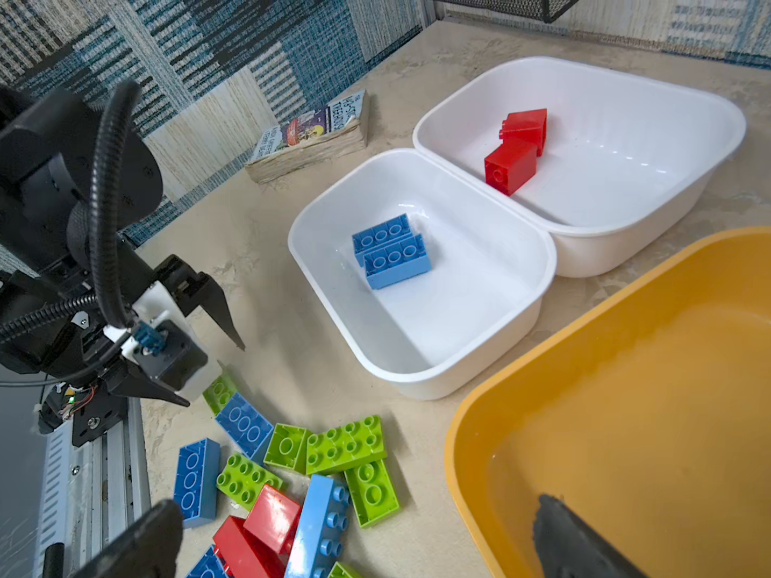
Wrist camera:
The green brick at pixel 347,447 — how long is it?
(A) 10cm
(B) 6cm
(B) 6cm
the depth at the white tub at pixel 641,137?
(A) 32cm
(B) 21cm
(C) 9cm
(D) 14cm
(A) 32cm
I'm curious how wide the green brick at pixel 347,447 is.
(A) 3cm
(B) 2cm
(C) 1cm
(A) 3cm
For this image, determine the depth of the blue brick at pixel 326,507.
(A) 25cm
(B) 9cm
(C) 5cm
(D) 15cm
(A) 25cm
